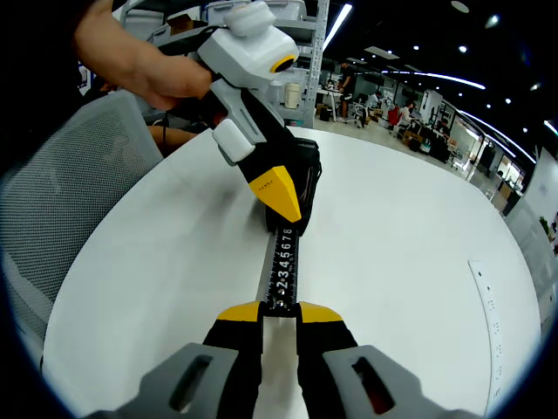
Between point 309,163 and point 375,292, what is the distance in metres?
0.136

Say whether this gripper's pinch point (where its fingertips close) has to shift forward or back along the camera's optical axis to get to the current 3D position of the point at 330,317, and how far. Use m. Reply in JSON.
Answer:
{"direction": "back", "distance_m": 0.043}

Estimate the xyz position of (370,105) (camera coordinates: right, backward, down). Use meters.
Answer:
(2.338, -3.829, -2.963)

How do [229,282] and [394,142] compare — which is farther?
[394,142]

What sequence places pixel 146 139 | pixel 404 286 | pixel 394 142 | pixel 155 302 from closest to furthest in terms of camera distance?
pixel 155 302, pixel 404 286, pixel 146 139, pixel 394 142

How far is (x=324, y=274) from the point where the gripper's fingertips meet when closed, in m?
0.052

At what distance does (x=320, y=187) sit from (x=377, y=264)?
0.144 m

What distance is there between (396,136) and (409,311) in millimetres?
4971

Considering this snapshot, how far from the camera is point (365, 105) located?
3637 mm

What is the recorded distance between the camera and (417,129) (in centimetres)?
332.1

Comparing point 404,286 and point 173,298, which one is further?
point 404,286

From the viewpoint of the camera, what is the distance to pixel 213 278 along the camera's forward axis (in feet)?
0.489

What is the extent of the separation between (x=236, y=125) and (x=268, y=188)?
5.7 centimetres

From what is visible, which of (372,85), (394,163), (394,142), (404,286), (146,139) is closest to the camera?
(404,286)

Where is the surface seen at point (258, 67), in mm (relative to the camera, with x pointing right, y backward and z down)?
(-19, -111, -119)

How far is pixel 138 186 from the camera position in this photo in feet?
0.780

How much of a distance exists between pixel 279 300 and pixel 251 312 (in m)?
0.033

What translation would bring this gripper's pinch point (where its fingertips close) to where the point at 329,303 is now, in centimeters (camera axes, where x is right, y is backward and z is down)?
(3.5, -1.6, 1.2)

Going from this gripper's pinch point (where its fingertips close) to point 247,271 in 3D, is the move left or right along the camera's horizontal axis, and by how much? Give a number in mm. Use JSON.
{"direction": "left", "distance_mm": 36}

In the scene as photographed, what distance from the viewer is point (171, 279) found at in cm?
13.9

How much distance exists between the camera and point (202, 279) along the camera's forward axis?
0.479ft

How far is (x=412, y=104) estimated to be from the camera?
344.0 cm

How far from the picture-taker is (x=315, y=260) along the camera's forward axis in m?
0.174

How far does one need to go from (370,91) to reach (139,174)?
19.469ft

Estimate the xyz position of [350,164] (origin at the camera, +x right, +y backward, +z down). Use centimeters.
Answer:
(14.1, -35.3, -10.8)

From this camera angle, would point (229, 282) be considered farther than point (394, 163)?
No

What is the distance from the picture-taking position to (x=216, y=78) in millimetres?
113
